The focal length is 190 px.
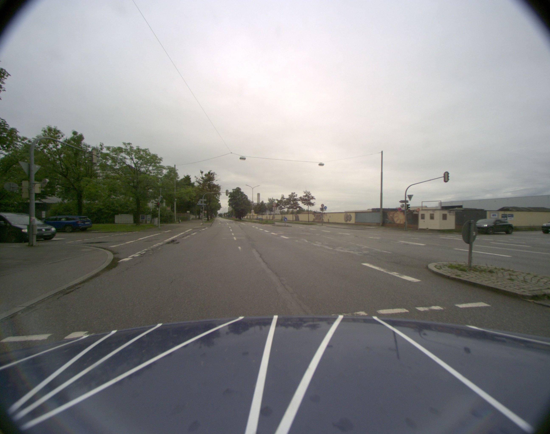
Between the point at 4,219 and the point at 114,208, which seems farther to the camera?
the point at 114,208

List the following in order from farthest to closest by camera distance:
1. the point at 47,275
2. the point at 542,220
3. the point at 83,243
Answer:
the point at 542,220, the point at 83,243, the point at 47,275

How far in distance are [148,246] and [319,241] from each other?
32.0 feet

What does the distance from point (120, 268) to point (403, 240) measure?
15.0 metres

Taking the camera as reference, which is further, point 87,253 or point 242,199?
point 242,199

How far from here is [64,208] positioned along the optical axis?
100 feet

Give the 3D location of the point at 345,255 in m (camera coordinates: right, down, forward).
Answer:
(2.75, 1.44, 7.64)

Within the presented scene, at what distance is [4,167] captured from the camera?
70.1ft

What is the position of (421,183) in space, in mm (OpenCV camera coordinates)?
(16111, -3989, 21425)

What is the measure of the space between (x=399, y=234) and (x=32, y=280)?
71.2 ft

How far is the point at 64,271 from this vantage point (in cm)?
567

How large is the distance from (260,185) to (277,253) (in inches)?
1891

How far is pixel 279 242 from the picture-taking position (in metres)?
11.8

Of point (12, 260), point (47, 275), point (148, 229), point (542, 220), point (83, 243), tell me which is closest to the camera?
point (47, 275)

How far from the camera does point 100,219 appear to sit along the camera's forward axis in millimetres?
31727

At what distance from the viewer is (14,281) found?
4.78 metres

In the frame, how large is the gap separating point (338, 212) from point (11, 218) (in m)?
40.4

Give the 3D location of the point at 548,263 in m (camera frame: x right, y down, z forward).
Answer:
(9.41, 1.52, 6.67)

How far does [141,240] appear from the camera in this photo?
1350 cm

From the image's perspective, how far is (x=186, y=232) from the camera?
20286 millimetres

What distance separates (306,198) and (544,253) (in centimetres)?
3108

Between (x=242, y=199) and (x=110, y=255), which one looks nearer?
(x=110, y=255)

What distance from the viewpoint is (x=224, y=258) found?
7642 mm
